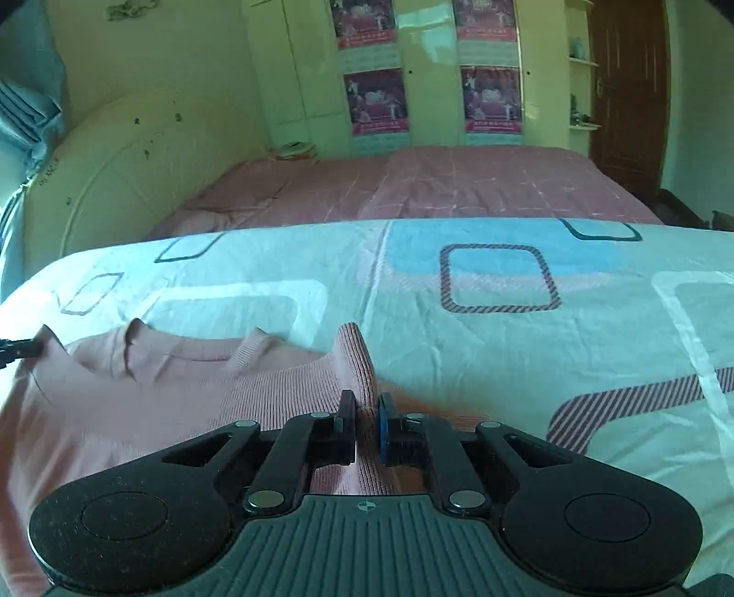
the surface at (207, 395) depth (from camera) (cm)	21
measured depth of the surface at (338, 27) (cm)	161
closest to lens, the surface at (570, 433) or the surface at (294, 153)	surface at (570, 433)
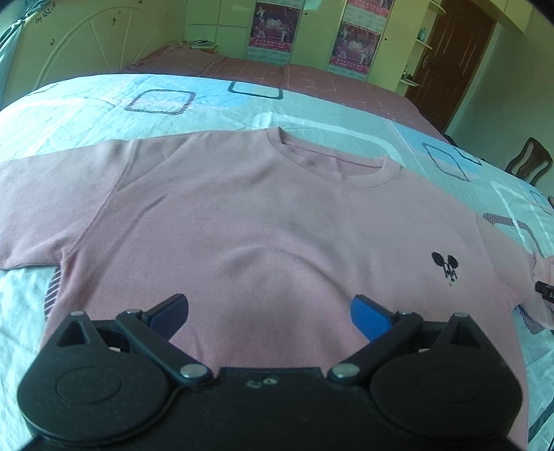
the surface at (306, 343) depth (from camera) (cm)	17
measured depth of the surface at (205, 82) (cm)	45
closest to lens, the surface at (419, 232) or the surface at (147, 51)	surface at (419, 232)
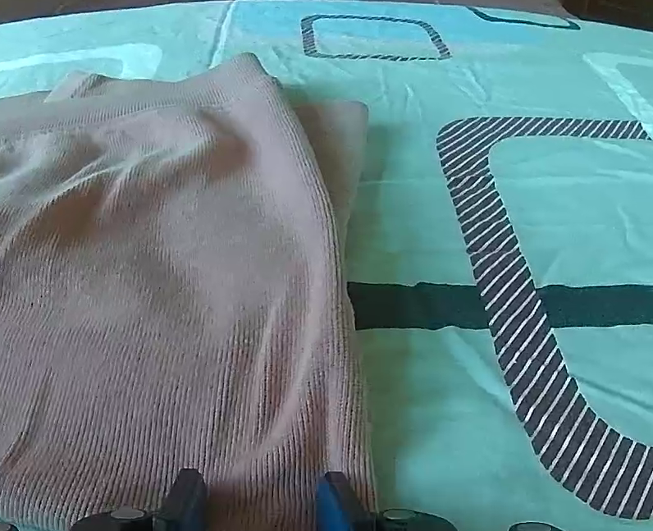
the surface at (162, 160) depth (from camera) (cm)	26
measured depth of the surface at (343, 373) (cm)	18
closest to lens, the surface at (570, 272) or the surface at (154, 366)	surface at (154, 366)
